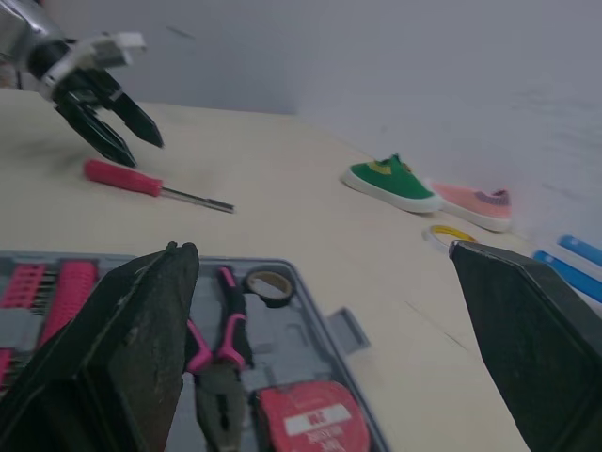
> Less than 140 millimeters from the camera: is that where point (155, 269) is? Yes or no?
Yes
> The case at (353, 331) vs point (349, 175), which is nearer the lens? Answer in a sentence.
The case at (353, 331) is nearer.
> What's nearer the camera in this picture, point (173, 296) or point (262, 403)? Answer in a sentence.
Point (173, 296) is closest.
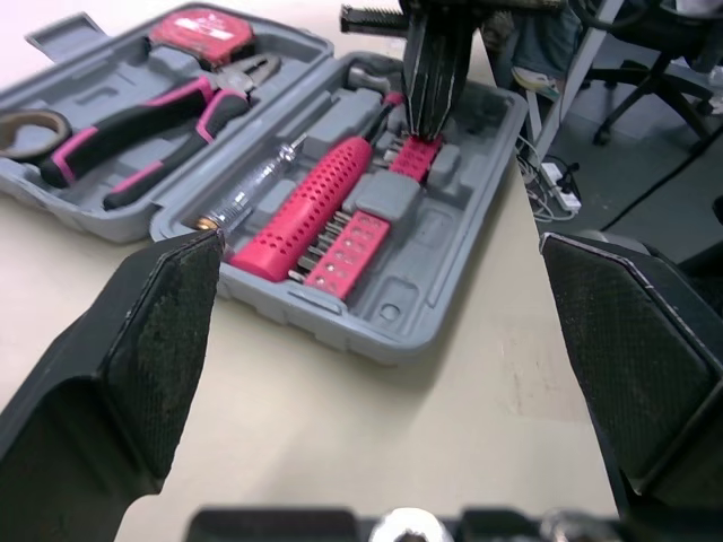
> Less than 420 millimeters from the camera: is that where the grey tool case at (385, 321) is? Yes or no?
Yes
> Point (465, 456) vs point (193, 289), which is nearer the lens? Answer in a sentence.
Point (193, 289) is nearer.
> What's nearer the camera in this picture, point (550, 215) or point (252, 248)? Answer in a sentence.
Point (252, 248) is closest.
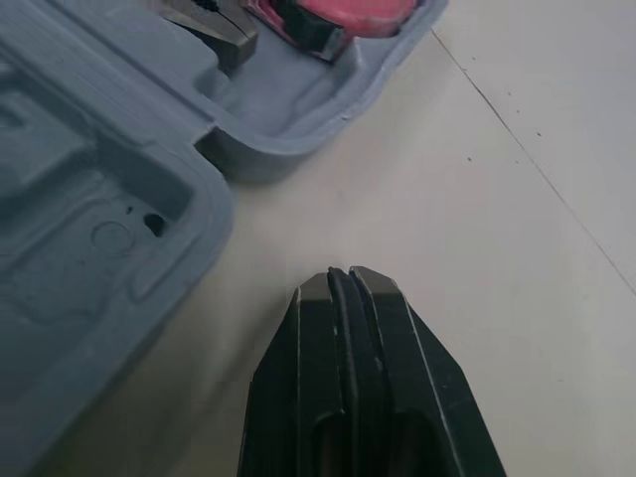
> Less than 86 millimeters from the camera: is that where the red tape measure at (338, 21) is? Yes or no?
No
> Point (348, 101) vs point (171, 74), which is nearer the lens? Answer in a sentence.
Point (171, 74) is nearer.
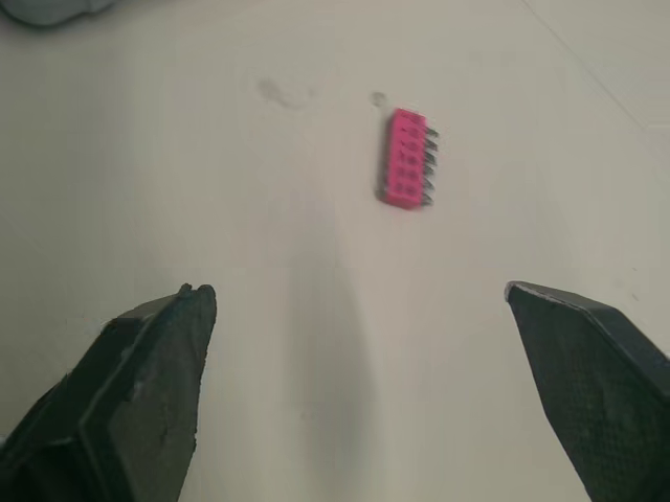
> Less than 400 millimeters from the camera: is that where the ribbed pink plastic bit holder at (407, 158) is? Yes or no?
Yes
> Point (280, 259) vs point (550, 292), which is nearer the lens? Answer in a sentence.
Point (550, 292) is nearer.
